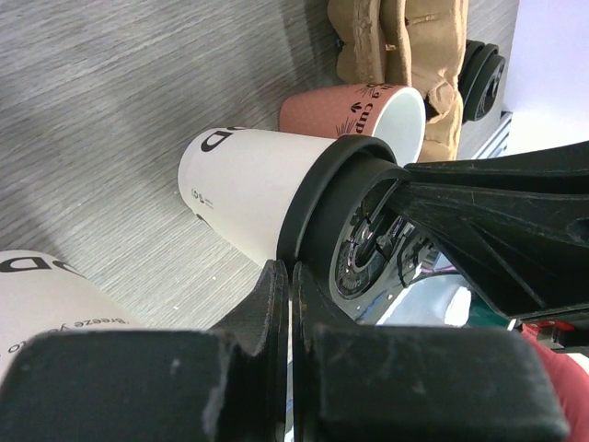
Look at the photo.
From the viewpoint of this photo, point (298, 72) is 26.4 centimeters away.
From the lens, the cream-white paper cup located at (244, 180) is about 17.1 centimeters away.
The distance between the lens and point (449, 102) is 27.8 centimeters.
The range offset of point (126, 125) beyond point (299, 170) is 3.9 centimeters.
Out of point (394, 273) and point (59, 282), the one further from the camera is point (394, 273).
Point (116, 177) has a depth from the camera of 19.6 centimeters.
